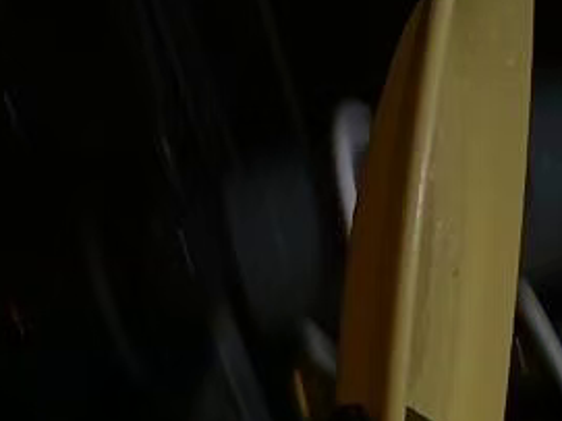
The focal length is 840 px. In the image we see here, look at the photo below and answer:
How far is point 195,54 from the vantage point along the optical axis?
1.819ft

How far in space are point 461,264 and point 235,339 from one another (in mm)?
318

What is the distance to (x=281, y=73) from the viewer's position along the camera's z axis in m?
0.571

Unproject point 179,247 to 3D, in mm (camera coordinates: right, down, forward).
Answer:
(-55, 21, 461)

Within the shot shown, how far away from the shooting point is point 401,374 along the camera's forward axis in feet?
0.315

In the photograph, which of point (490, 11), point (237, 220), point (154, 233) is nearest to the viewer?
point (490, 11)

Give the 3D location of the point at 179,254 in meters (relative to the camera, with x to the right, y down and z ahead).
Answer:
(-0.055, 0.024, 0.459)

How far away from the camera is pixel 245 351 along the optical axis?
0.522 m

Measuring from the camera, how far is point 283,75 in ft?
1.872

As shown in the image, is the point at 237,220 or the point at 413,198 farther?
the point at 237,220

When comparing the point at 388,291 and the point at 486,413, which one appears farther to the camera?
the point at 486,413

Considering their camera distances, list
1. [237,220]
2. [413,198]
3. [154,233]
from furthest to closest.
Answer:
1. [237,220]
2. [154,233]
3. [413,198]

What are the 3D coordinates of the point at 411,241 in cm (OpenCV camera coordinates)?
(1.5, 0.4, 9.8)

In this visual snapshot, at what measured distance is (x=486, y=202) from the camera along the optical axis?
0.229m

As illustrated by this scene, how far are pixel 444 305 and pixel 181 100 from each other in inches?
13.08

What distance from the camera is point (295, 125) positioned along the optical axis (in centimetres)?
57.7

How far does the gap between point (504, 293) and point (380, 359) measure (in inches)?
6.31

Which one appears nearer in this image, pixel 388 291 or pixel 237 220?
pixel 388 291

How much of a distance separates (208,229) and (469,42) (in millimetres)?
344

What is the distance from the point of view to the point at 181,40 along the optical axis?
534 mm

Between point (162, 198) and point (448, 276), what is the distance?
26.7 cm

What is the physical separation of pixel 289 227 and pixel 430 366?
349mm

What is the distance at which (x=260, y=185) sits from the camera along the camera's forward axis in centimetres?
56.9
